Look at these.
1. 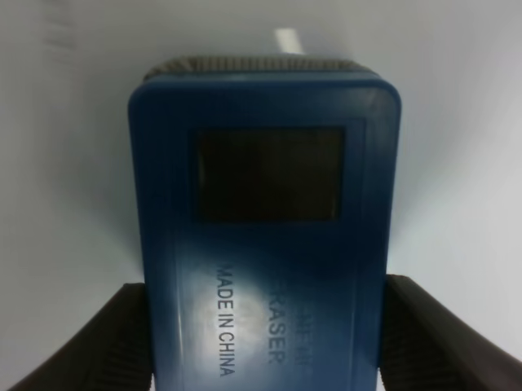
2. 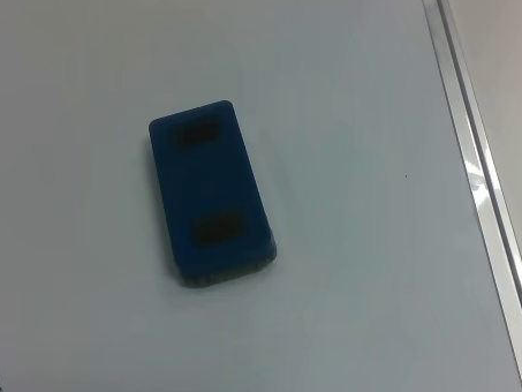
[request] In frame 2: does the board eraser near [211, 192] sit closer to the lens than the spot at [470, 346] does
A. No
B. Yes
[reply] A.
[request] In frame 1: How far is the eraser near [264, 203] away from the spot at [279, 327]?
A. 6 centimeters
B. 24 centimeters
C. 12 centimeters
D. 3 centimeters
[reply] D.
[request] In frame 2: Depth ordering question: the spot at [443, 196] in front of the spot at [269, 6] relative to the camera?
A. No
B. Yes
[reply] B.
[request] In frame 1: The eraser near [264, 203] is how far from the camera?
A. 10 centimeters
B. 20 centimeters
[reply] A.
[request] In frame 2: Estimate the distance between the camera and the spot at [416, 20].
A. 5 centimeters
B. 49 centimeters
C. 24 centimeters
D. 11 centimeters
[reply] B.
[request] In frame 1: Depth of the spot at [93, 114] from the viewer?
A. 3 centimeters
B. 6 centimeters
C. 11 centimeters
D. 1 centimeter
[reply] C.
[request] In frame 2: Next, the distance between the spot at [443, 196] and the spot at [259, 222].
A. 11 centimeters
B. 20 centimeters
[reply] A.
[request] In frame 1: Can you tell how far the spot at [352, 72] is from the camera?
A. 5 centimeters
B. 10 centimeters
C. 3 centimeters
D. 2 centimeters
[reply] B.
